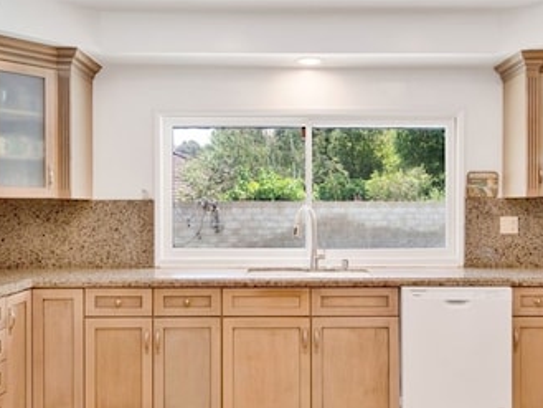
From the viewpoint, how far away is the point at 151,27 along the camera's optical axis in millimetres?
3335

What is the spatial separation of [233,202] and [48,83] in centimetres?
133

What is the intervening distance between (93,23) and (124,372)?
2.01 metres

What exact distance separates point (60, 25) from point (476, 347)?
2906 millimetres

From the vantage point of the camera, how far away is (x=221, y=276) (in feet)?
10.2

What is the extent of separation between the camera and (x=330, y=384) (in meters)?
3.00

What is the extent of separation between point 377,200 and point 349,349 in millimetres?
1117

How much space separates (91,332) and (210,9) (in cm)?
195

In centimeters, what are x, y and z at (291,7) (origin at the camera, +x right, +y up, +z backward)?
(12, 113, -324)

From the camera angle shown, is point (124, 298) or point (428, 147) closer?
point (124, 298)

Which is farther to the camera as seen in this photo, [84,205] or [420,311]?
[84,205]

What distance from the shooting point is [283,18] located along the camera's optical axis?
131 inches

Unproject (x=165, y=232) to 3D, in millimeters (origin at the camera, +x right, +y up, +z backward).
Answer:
(-696, -188, -3682)

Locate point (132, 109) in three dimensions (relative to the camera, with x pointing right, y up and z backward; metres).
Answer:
(-0.90, 0.61, -3.65)

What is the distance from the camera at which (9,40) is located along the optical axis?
10.2ft

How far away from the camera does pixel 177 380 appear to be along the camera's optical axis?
3.01 meters

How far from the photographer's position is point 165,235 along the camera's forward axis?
368 cm

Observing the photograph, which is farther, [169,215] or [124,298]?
[169,215]

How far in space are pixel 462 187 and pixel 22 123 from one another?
2722 millimetres

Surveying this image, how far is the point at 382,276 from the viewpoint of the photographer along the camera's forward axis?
10.2 ft

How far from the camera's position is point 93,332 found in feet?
9.91
